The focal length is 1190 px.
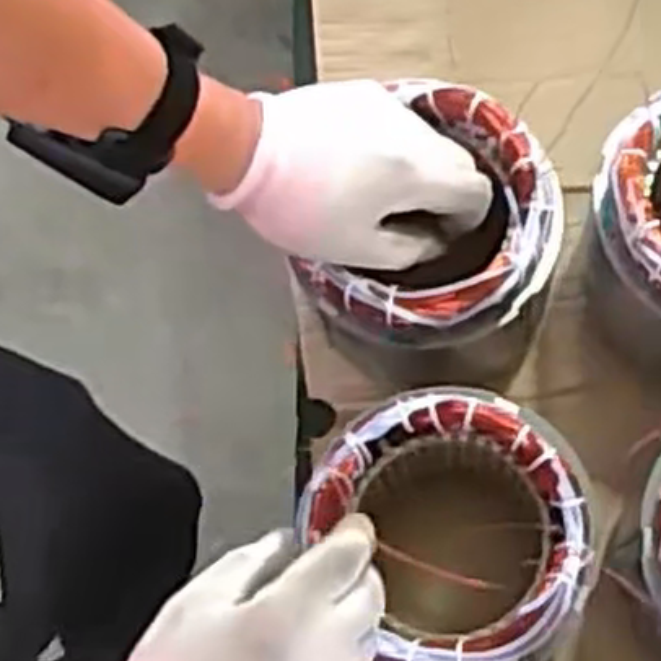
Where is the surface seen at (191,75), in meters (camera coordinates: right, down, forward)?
(-0.067, -0.123, 0.580)

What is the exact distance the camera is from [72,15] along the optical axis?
0.49 metres

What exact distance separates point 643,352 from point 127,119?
381mm

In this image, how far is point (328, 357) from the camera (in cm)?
78.7

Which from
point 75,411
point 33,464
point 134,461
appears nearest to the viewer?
point 33,464

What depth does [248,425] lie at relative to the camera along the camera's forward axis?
168.1cm

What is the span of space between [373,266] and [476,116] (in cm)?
10.7

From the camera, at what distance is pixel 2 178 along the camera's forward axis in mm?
1771

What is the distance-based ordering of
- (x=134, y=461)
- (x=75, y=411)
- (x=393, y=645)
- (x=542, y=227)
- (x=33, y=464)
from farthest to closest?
(x=134, y=461) → (x=75, y=411) → (x=33, y=464) → (x=542, y=227) → (x=393, y=645)

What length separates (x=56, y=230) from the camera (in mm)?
1778

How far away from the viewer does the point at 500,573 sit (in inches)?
27.91

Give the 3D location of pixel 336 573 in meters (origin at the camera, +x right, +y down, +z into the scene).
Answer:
(0.003, 0.104, 0.510)

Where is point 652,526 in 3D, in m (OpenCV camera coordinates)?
(0.165, 0.101, 0.599)

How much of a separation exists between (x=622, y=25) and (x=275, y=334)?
974 millimetres

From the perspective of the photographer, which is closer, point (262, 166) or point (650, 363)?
point (262, 166)

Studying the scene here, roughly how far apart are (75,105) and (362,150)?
14.4 cm

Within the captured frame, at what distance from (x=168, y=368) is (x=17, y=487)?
1.05 m

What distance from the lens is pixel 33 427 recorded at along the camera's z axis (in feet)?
2.38

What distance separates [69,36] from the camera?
0.50m

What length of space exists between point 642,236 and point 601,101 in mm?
226

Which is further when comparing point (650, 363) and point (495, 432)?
point (650, 363)

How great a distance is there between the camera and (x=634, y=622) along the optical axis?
737 millimetres

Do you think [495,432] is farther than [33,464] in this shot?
No
